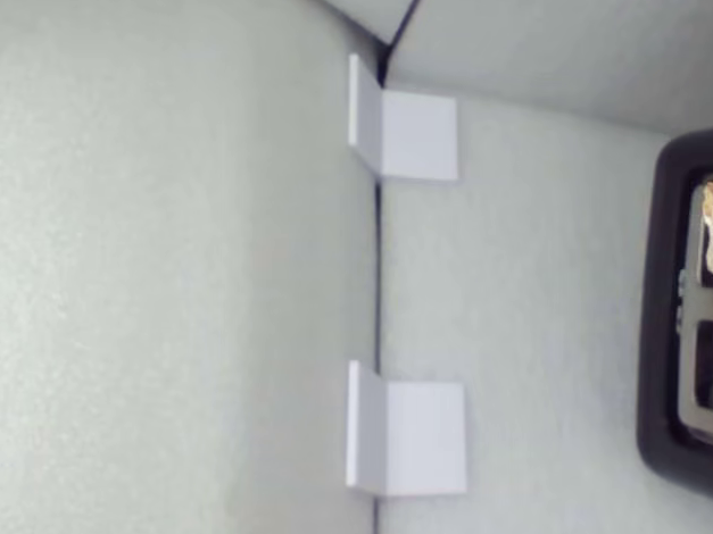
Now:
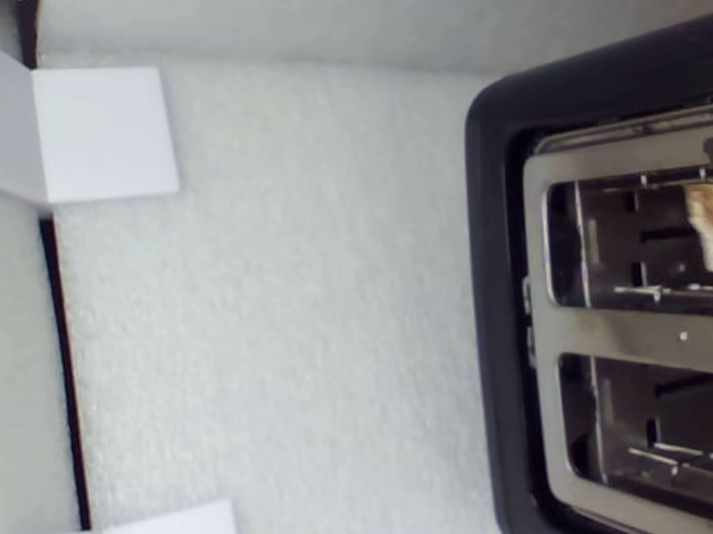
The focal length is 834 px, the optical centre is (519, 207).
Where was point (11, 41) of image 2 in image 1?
[374, 70]
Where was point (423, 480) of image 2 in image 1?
[586, 411]
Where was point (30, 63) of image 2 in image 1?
[382, 85]
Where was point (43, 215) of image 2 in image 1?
[377, 182]
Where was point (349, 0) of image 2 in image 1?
[586, 68]
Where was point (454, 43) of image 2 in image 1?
[653, 107]
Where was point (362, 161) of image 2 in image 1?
[574, 182]
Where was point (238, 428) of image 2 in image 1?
[471, 342]
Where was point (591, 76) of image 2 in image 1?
out of view
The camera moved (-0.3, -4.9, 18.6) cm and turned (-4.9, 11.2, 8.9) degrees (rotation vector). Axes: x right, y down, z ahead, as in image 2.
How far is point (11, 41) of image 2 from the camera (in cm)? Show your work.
Match in image 1: (374, 70)
Lens distortion: too large to triangulate
Depth ≈ 41.9 cm
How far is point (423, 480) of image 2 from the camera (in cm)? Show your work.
Match in image 1: (586, 411)
Lens distortion: small
With the camera's turn undone = (586, 411) rotated by (4.9, -11.2, -8.9) degrees = (448, 337)
Parallax in y = 337 − 480 = -143 px
Pixels from centre = 337 − 207 = 130 px
Depth = (focal length × move down − pixels from centre × move ahead) / parallax = (834 × (-4.9) − 130 × 18.6) / (-143) = (-4086.6 − 2418) / (-143) = -6504.6 / (-143) = 45.5 cm
